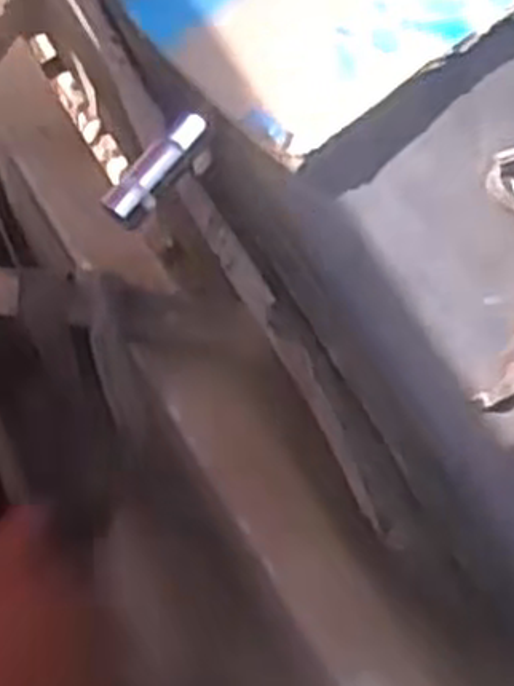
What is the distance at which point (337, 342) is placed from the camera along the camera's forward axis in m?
0.45

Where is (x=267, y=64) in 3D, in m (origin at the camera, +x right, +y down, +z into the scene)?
(0.004, -0.104, 0.434)

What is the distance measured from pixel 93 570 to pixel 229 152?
0.961 feet

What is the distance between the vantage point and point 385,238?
1.468ft

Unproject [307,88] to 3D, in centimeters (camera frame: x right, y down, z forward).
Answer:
(1.9, -9.4, 43.2)

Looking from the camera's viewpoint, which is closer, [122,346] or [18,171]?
[122,346]

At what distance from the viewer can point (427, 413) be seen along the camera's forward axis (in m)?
0.43

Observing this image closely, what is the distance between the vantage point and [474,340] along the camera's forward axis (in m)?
0.44

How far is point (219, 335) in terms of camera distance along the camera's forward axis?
61.0 centimetres

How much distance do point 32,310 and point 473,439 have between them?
0.860 ft

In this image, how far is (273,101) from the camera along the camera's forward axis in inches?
16.84

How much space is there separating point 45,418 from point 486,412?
284 mm

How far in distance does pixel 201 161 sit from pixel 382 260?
0.08m

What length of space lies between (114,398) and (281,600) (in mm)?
134

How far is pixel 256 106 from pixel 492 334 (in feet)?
0.39

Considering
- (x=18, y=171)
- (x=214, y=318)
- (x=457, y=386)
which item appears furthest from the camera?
(x=18, y=171)

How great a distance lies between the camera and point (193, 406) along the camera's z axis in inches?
24.42

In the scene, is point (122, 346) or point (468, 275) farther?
point (122, 346)

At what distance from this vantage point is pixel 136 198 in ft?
1.44

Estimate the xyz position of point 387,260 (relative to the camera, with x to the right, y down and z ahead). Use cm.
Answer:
(4.8, -3.1, 44.4)

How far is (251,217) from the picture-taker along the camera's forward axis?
1.509 feet

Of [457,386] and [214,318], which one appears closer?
[457,386]

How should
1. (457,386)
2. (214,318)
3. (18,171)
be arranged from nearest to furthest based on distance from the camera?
(457,386) < (214,318) < (18,171)
